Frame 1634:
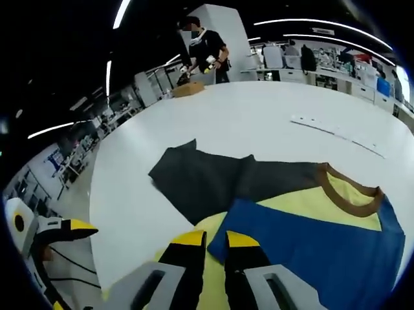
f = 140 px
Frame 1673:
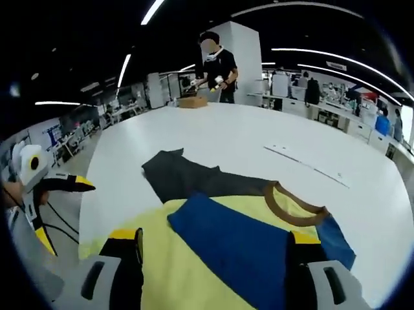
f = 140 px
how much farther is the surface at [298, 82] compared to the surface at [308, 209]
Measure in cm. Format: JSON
{"result_cm": 135.3}

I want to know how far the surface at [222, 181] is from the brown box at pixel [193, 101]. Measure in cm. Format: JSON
{"result_cm": 100.3}

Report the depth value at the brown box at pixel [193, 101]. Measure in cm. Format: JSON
{"result_cm": 107.7}

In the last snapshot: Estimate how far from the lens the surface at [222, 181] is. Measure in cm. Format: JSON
{"result_cm": 28.9}

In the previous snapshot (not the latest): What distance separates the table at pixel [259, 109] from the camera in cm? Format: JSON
{"result_cm": 40.5}

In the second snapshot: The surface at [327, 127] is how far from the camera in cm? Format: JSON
{"result_cm": 56.9}

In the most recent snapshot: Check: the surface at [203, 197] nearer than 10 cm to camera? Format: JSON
{"result": false}

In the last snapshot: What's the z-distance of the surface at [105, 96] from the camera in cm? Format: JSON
{"result_cm": 361.0}

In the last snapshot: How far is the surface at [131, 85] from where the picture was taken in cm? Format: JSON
{"result_cm": 400.4}

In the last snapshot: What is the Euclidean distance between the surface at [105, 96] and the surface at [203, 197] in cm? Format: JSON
{"result_cm": 608.2}

